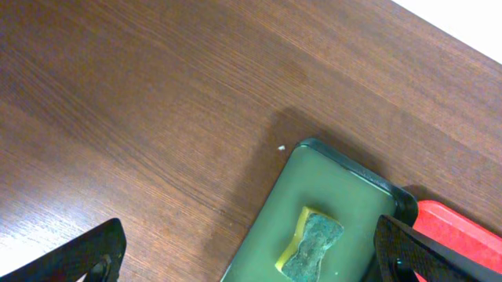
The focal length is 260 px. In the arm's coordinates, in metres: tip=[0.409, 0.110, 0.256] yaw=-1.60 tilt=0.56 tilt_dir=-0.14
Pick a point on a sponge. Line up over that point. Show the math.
Sponge: at (319, 230)
Going straight down, the gripper lands at: (237, 184)
Error right in the image ≈ 0.111 m
Error up in the image ≈ -0.059 m
Image right, in the arm's axes = (cos(yaw), sin(yaw)) = (cos(-1.60), sin(-1.60)) = (-0.029, -1.000)
Image up, in the arm's axes = (-sin(yaw), cos(yaw)) = (1.000, -0.029)
Move = error right * image right + error up * image up = 0.111 * (-0.029, -1.000) + (-0.059) * (1.000, -0.029) = (-0.062, -0.109) m
Goal = tip + move = (0.409, 0.110) + (-0.062, -0.109) = (0.347, 0.001) m
Distance to move = sqrt((-0.062)^2 + (-0.109)^2) = 0.125 m
Lined up before the move (within 0.02 m)? 0.125 >= 0.02, so no
